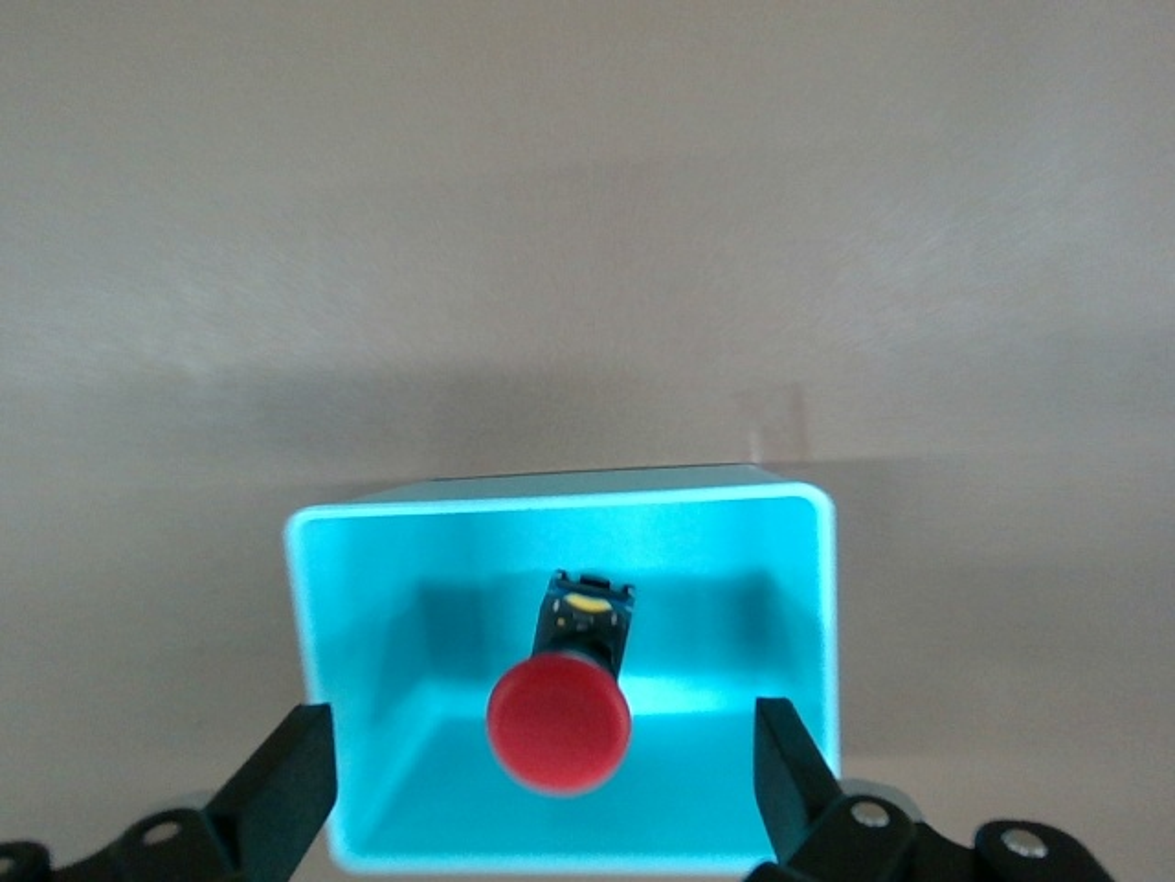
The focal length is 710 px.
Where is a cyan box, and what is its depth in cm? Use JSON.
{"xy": [423, 577], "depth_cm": 26.1}
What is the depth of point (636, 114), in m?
0.23
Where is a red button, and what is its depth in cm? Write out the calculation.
Location: (557, 717)
Edges: (491, 701), (627, 746)
Size in pixels = √((627 − 491)² + (746 − 701)²) = 143 px
Physical size ≈ 3.7 cm
Distance = focal length × physical size ÷ size in pixels = 710 × 3.7 ÷ 143 = 18.4 cm
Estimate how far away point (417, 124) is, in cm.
23.8
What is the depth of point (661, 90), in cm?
23.0
